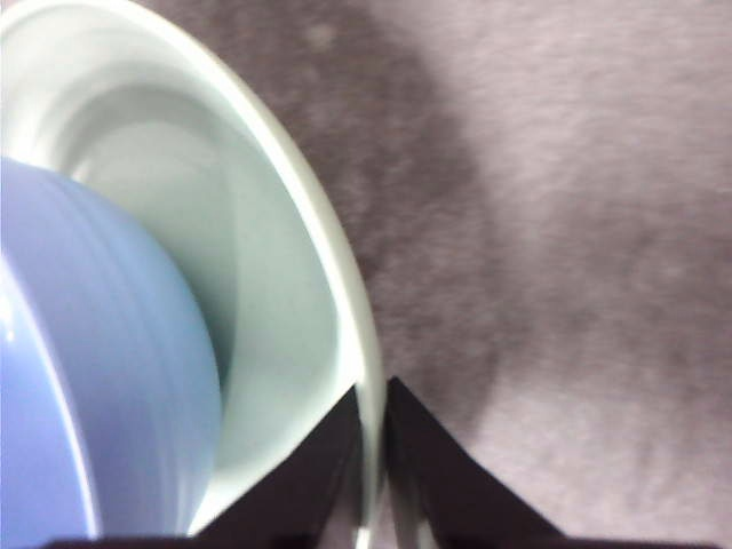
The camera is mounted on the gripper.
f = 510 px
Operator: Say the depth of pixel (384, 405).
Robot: 0.108 metres
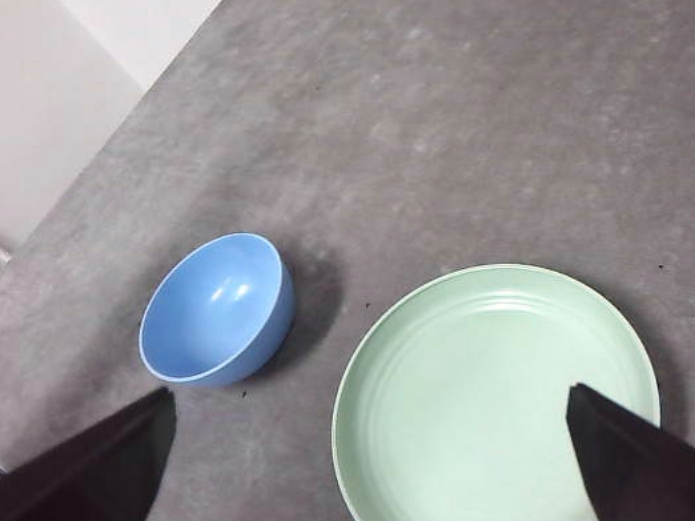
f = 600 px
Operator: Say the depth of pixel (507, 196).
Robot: 0.470 metres
